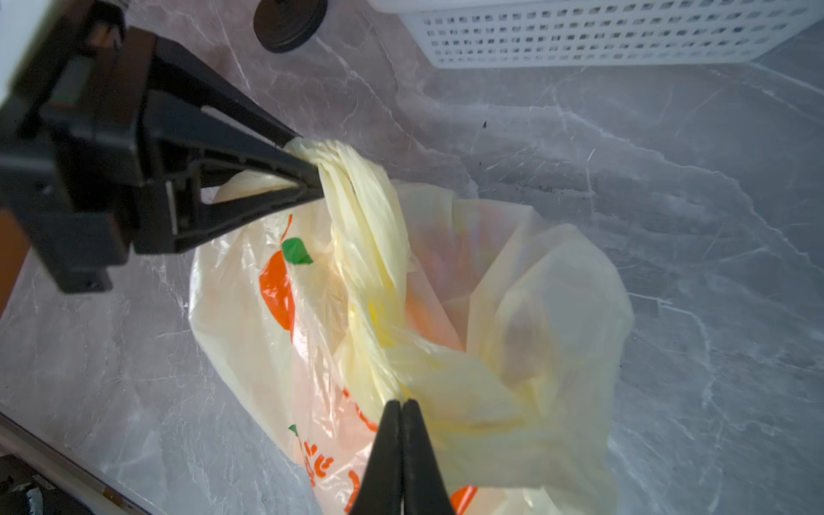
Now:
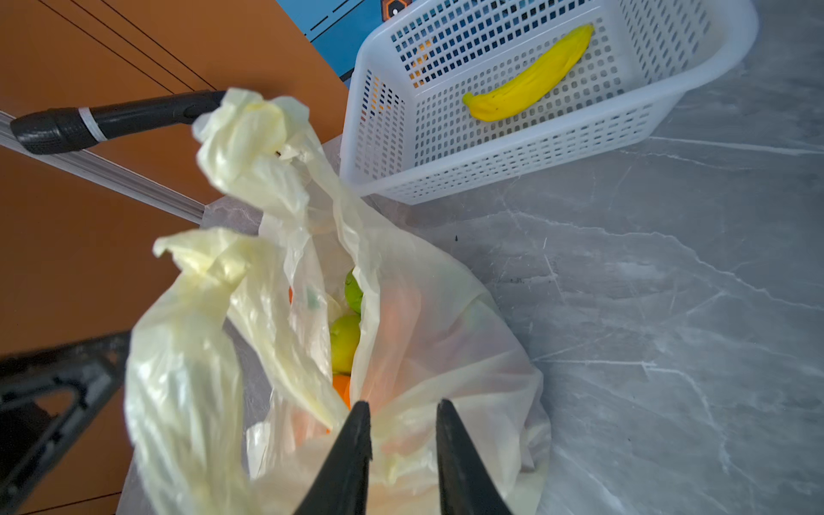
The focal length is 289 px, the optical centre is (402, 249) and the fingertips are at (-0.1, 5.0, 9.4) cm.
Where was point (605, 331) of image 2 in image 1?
[629, 262]
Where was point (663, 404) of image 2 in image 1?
[665, 340]
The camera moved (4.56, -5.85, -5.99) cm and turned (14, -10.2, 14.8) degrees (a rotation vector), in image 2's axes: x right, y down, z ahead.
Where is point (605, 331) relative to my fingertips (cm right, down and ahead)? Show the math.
Match in image 1: (629, 262)
Lens distortion: small
With the camera's turn undone = (629, 262) rotated by (-14, 10.2, -14.8) degrees = (736, 264)
Disparity in x = 736 - 605 = 131 px
Pixels from centre = 736 - 402 = 334 px
Depth = (focal length * move right - pixels from centre * move ahead) / disparity = (289 * 4.56 - 334 * (-5.99)) / 131 = (1317.84 - (-2000.66)) / 131 = 3318.5 / 131 = 25.3 cm
Right of the camera ≈ 17.8 cm
Down from the camera ≈ 6.8 cm
Offset = (right, down, depth) - fingertips = (17.8, 6.8, 25.3) - (-0.1, 5.0, 9.4) = (17.9, 1.8, 15.9) cm
Is that point where the fingertips would close? no
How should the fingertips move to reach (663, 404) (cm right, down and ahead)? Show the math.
Match in image 1: (665, 340)
Lens distortion: small
With the camera's turn undone = (665, 340) rotated by (-14, 10.2, -14.8) degrees = (846, 351)
Disparity in x = 846 - 663 = 183 px
Pixels from centre = 846 - 402 = 444 px
Depth = (focal length * move right - pixels from centre * move ahead) / disparity = (289 * 4.56 - 444 * (-5.99)) / 183 = (1317.84 - (-2659.56)) / 183 = 3977.4 / 183 = 21.7 cm
Right of the camera ≈ 19.6 cm
Down from the camera ≈ 10.9 cm
Offset = (right, down, depth) - fingertips = (19.6, 10.9, 21.7) - (-0.1, 5.0, 9.4) = (19.7, 5.9, 12.3) cm
Is that point where the fingertips would close? no
